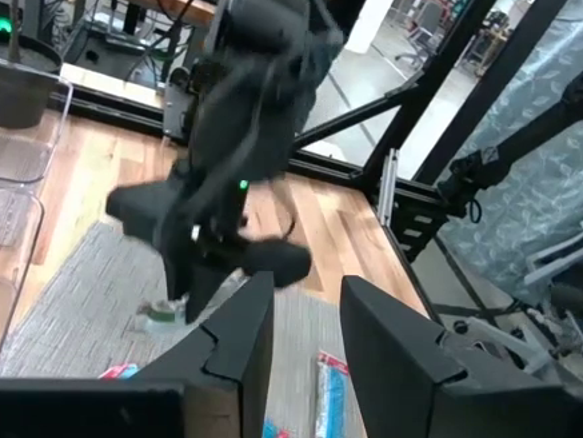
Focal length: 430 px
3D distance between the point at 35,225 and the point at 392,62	5.35 meters
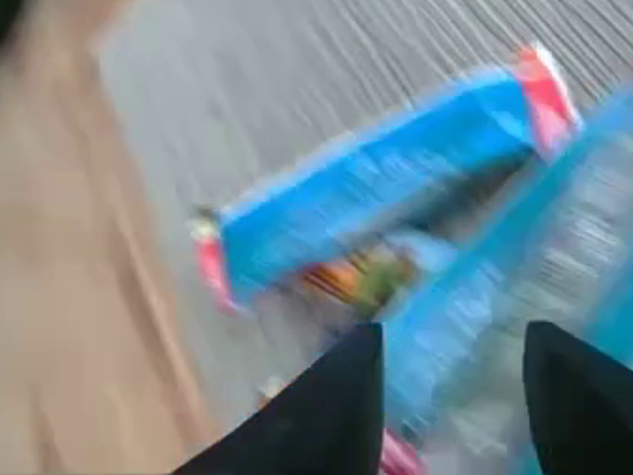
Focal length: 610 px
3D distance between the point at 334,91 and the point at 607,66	0.10 meters
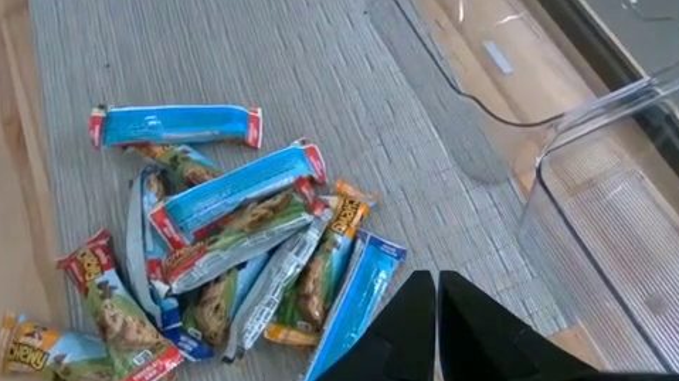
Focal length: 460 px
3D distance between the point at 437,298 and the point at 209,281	0.27 meters
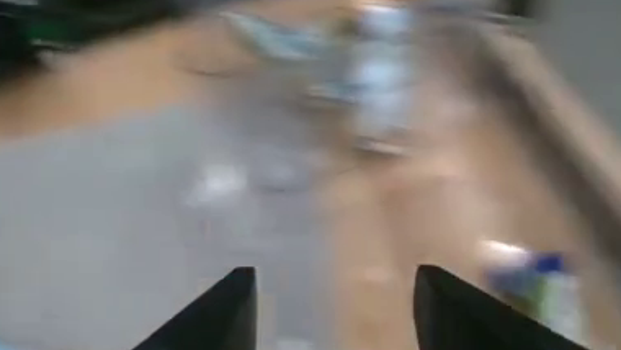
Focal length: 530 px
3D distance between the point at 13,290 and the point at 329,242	0.20 meters
